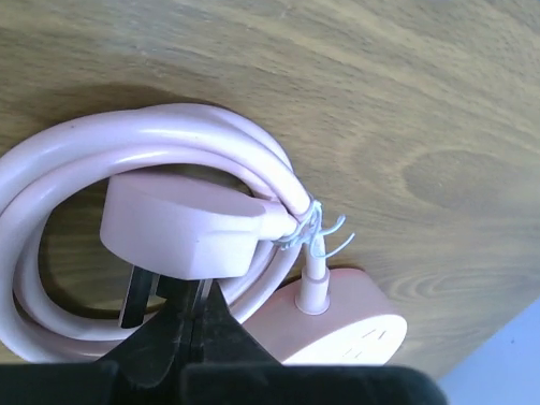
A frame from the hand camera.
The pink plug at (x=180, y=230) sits 2.4 inches from the gripper's fingertips.
